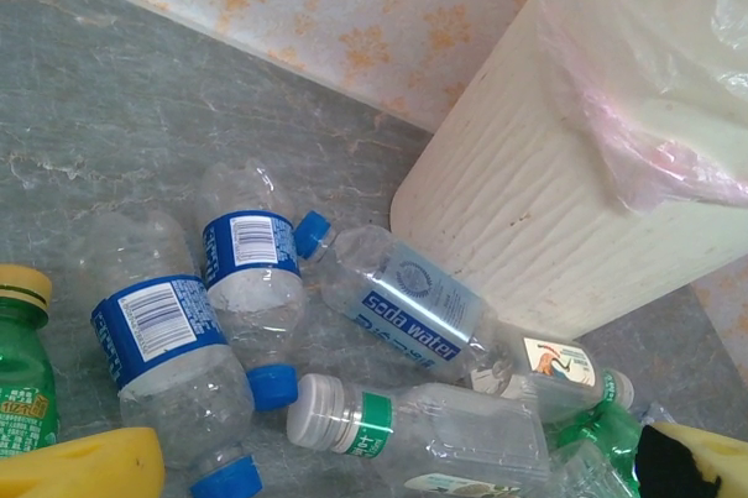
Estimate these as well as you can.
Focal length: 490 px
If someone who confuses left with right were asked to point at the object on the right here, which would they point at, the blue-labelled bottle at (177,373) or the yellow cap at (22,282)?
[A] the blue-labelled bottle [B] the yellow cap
B
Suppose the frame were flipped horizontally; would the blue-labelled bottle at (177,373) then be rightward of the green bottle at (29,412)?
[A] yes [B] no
B
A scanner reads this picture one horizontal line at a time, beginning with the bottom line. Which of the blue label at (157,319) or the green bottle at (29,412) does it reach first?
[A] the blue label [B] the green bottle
B
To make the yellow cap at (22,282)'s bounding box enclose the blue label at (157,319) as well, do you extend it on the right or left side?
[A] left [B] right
B
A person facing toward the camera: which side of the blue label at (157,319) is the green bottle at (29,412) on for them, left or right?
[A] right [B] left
A
